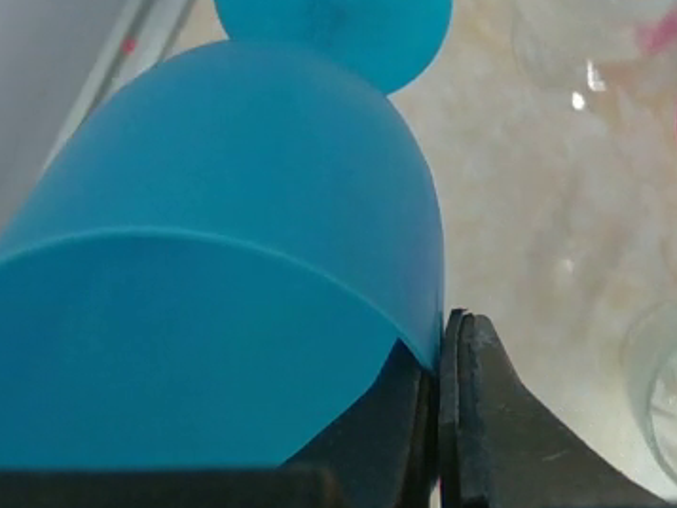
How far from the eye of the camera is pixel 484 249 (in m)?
0.402

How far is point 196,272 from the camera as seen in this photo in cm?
16.6

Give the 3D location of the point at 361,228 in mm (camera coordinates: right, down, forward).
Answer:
(4, -4, 121)

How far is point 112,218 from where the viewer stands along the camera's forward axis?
0.361 feet

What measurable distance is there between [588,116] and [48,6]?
0.927ft

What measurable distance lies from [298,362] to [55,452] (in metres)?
0.046

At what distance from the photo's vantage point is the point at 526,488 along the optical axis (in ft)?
0.244

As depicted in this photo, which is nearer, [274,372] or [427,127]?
[274,372]

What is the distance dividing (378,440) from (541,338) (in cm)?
32.3

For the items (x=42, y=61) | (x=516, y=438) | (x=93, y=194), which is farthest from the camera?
(x=42, y=61)

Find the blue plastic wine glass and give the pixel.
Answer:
(203, 268)

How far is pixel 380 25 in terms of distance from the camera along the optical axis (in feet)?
0.847

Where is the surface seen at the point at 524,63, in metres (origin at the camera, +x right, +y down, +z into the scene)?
(0.092, -0.094, 0.395)

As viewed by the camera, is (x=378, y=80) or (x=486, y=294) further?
(x=486, y=294)

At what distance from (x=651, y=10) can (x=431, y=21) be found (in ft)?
0.224

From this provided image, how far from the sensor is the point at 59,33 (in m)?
0.461

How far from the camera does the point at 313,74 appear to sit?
147 mm

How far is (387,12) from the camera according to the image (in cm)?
25.6
